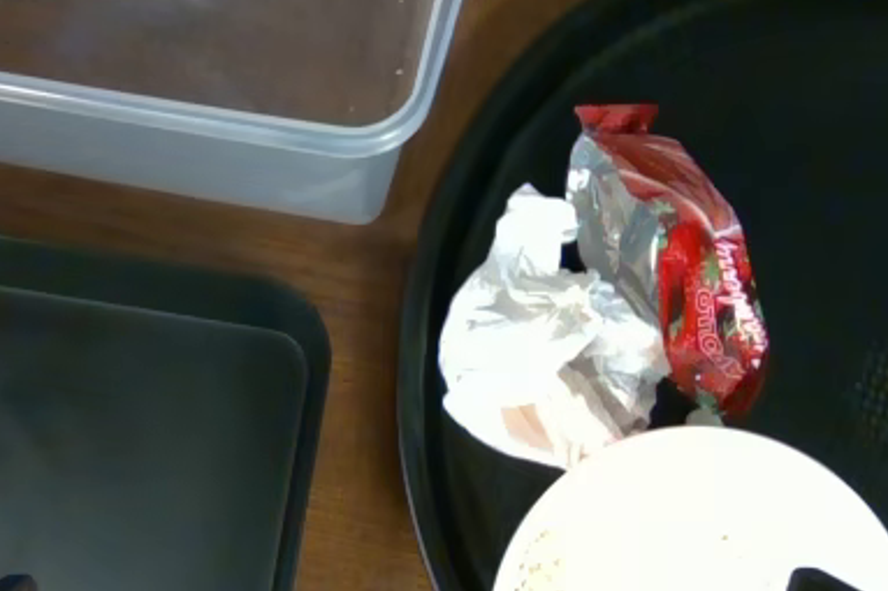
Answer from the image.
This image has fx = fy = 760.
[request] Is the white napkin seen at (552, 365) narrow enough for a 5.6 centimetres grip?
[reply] no
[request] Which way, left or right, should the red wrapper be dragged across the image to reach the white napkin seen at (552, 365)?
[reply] left
